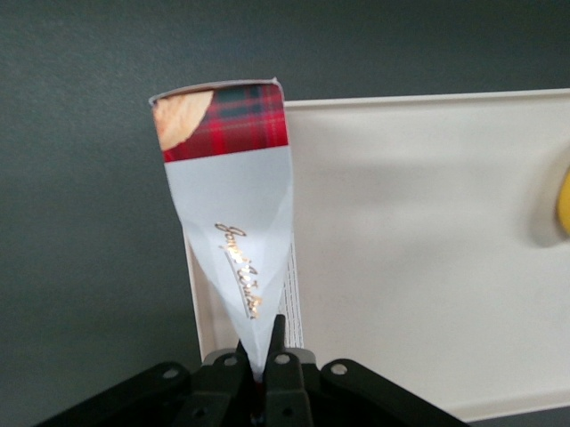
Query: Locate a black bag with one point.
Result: Not in this picture.
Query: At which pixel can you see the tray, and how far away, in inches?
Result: [427, 258], 10 inches
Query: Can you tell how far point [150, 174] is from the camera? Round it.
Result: 9 inches.
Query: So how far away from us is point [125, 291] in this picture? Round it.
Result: 9 inches.
